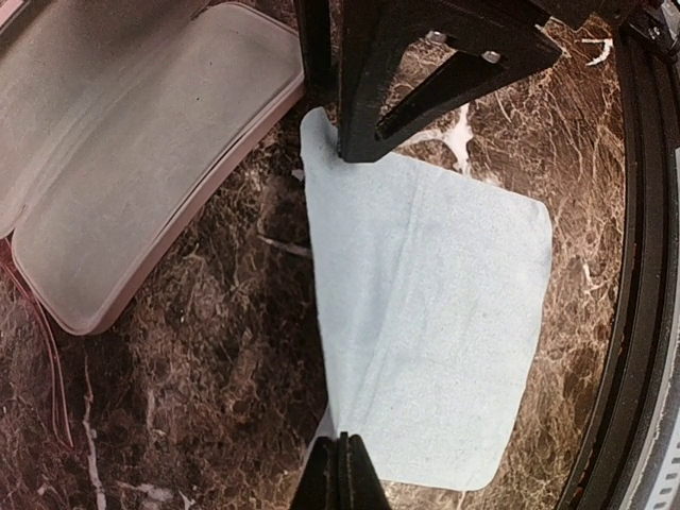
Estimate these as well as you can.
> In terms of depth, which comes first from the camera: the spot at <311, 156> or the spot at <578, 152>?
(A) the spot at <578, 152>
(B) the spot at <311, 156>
B
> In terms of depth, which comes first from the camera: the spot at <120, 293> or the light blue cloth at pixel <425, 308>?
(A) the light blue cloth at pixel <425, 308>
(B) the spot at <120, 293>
B
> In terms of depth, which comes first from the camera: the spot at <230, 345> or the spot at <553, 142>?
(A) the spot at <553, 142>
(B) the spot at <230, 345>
B
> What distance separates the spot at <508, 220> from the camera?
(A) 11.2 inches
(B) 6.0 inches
B
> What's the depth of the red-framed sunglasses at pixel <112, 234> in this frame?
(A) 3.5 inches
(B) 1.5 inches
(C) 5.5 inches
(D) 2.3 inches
C
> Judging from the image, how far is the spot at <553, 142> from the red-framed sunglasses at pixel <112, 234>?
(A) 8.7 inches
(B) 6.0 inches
A
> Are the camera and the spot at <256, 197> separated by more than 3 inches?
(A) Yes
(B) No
A
